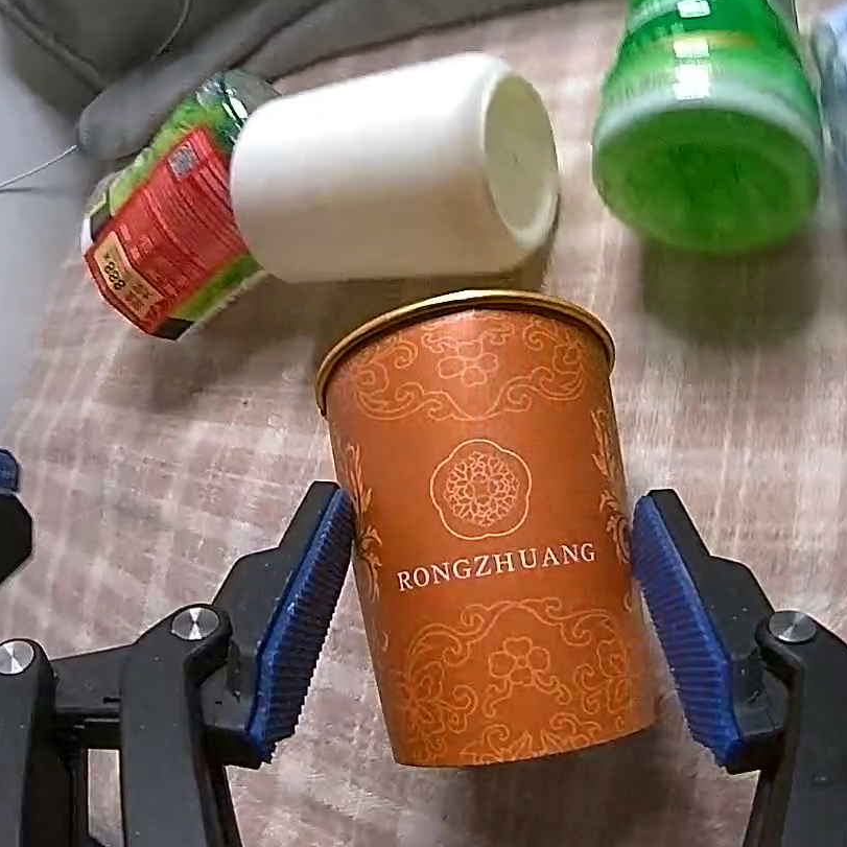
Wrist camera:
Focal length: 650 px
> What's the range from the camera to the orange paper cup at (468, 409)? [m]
Approximately 0.110 metres.
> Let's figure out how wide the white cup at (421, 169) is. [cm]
roughly 6.6 centimetres
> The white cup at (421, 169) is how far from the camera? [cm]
It's about 17.4 centimetres away.
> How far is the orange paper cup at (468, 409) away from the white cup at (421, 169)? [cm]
I'd say 8.8 centimetres.
